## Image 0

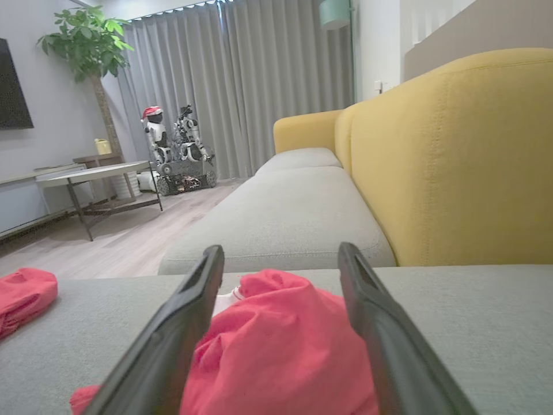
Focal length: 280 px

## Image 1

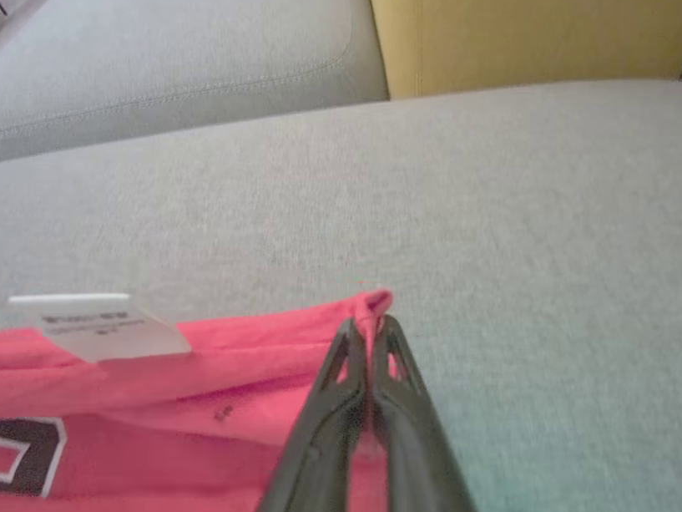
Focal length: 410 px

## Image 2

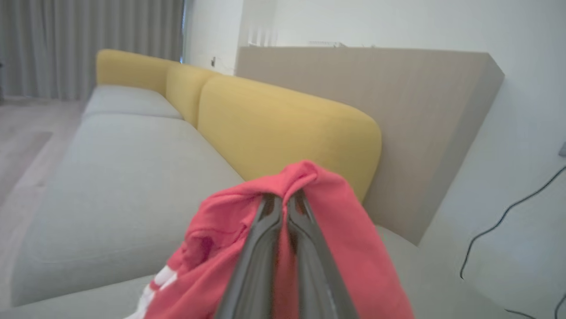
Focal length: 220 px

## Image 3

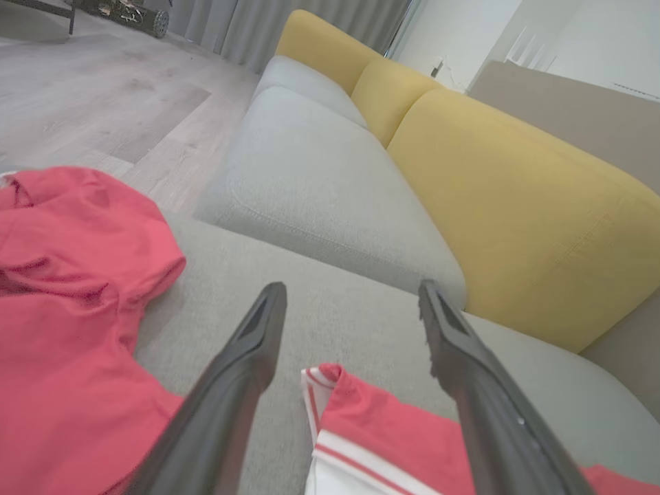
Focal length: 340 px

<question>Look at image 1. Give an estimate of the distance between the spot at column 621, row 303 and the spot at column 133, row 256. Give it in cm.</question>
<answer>26 centimetres.</answer>
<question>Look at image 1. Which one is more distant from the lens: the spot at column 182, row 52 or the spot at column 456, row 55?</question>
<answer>The spot at column 182, row 52.</answer>
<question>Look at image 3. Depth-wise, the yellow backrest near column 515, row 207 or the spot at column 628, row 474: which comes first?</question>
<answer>The spot at column 628, row 474.</answer>
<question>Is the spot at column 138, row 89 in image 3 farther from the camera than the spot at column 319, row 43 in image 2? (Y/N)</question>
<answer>Y.</answer>
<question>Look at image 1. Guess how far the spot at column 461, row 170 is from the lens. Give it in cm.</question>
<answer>26 centimetres.</answer>
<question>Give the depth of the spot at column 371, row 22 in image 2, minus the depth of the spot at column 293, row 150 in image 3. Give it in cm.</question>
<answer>26 centimetres.</answer>
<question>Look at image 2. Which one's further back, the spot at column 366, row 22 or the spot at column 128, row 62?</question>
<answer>The spot at column 128, row 62.</answer>
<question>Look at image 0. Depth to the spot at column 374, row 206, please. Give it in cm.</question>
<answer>87 centimetres.</answer>
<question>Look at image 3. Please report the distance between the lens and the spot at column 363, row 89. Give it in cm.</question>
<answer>236 centimetres.</answer>
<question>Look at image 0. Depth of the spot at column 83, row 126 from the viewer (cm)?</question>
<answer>318 centimetres.</answer>
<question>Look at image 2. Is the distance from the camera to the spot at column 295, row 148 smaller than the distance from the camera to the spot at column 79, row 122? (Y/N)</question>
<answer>Y.</answer>
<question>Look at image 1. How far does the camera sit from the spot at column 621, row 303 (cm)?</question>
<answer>18 centimetres.</answer>
